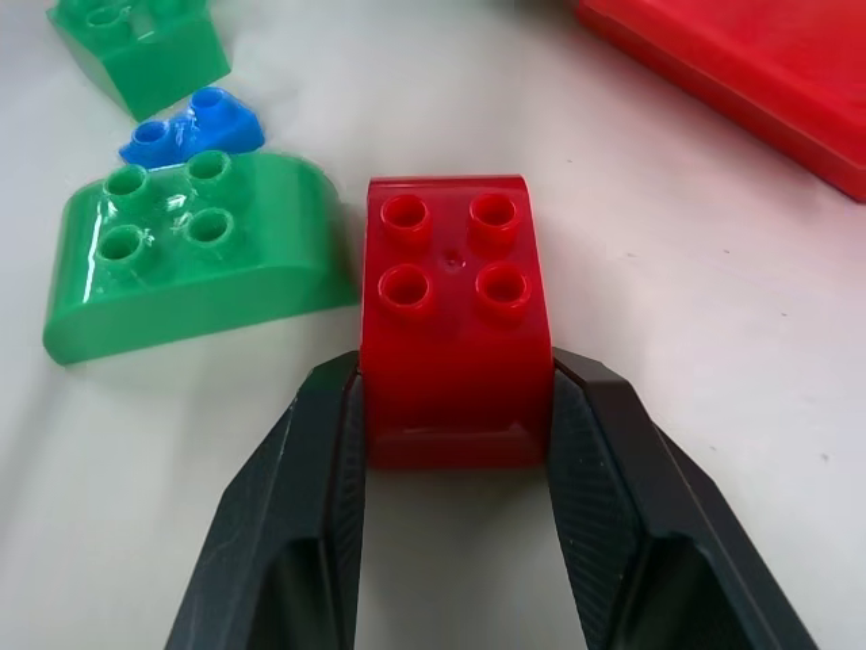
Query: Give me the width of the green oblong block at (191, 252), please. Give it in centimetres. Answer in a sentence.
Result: The width of the green oblong block at (191, 252) is 3 cm.
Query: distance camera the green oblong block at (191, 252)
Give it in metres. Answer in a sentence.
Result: The z-distance from the camera to the green oblong block at (191, 252) is 0.10 m.
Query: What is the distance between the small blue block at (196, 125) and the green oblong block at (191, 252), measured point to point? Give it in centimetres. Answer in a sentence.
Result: The straight-line distance between the small blue block at (196, 125) and the green oblong block at (191, 252) is 5 cm.
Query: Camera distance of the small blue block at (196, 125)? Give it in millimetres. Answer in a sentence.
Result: The range from the camera to the small blue block at (196, 125) is 125 mm.
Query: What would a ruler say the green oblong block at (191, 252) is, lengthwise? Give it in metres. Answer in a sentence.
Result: In real life, the green oblong block at (191, 252) is about 0.05 m long.
